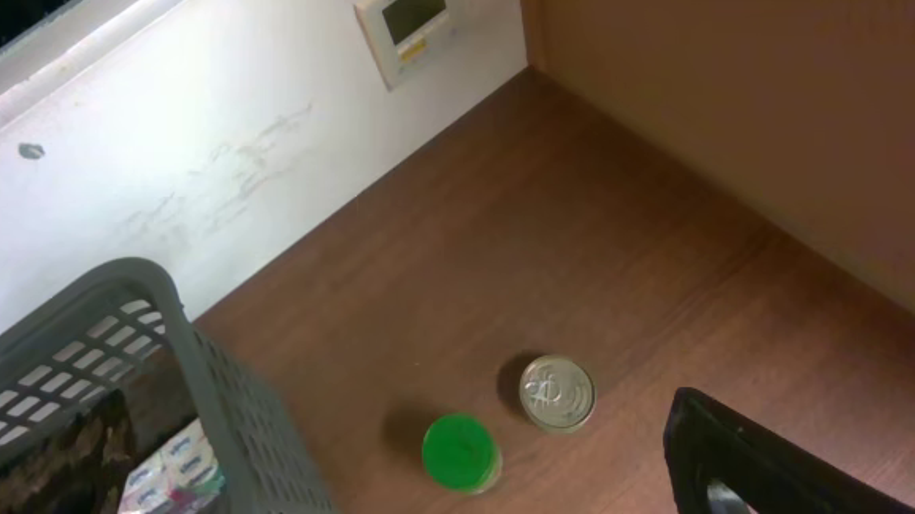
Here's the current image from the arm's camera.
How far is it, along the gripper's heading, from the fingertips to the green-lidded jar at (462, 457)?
0.269 m.
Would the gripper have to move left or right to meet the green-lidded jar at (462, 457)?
Right.
